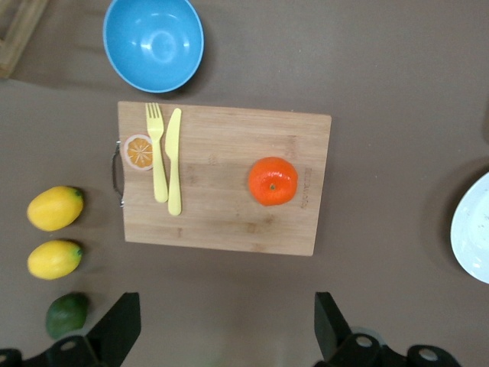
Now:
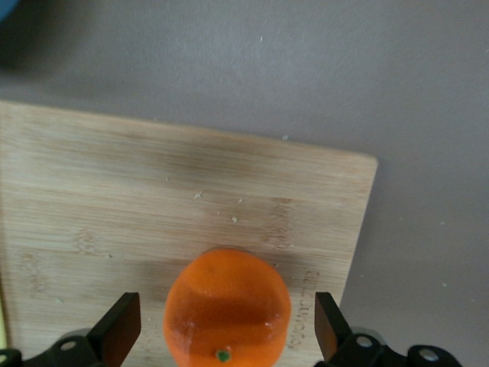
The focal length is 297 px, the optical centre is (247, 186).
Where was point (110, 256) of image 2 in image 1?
[222, 165]
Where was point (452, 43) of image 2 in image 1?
[360, 64]
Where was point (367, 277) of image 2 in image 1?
[336, 173]
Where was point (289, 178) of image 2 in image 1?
[294, 126]
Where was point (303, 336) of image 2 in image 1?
[307, 201]
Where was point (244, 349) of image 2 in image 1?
[280, 184]
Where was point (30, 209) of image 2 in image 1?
[191, 147]
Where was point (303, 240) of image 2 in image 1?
[303, 153]
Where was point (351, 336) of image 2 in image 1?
on the gripper
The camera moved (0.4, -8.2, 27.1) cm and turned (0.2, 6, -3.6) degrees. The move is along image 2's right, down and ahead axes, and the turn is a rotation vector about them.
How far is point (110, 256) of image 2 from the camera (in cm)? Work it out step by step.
Same point in image 1: (222, 165)
Lens distortion: small
Without the rotation = (222, 165) rotated by (-0.2, -6, 3.6) degrees = (192, 163)
Shift in y = 163 − 256 = -93 px
Pixels from centre = 163 − 186 = -23 px
Depth = (focal length × move down − pixels from centre × move ahead) ÷ shift = (297 × (-8.2) − (-23) × 27.1) ÷ (-93) = (-2435.4 − (-623.3)) ÷ (-93) = -1812.1 ÷ (-93) = 19.5 cm
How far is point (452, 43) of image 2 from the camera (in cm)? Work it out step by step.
Same point in image 1: (360, 64)
Lens distortion: small
Without the rotation = (360, 64) rotated by (-0.2, -6, 3.6) degrees = (333, 75)
Shift in x = 333 − 452 = -119 px
Pixels from centre = 333 − 247 = 86 px
Depth = (focal length × move right − pixels from centre × move ahead) ÷ shift = (297 × 0.4 − 86 × 27.1) ÷ (-119) = (118.8 − 2330.6) ÷ (-119) = -2211.8 ÷ (-119) = 18.6 cm
